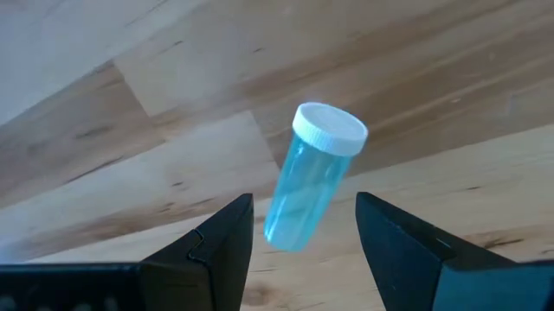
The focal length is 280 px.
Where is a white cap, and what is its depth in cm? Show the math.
Pixel: (327, 128)
Edge pixels: (295, 115), (363, 143)
Apparent size = sqrt((363 - 295)**2 + (143 - 115)**2) = 74 px
Actual size ~ 2.5 cm
Distance = focal length * actual size / apparent size = 280 * 2.5 / 74 = 9.5 cm
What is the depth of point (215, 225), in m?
0.076
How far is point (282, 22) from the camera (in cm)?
10.1
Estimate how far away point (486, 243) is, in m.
0.123
